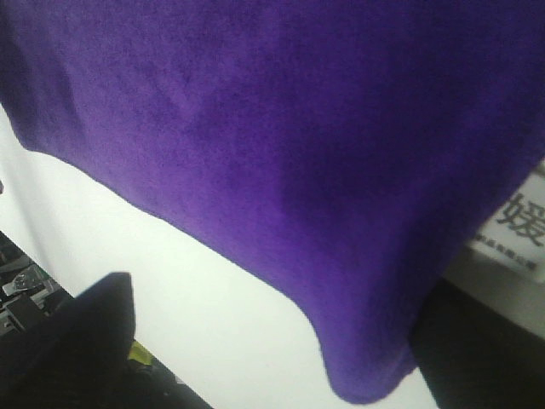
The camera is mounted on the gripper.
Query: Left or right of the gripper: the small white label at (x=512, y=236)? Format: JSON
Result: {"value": "right"}
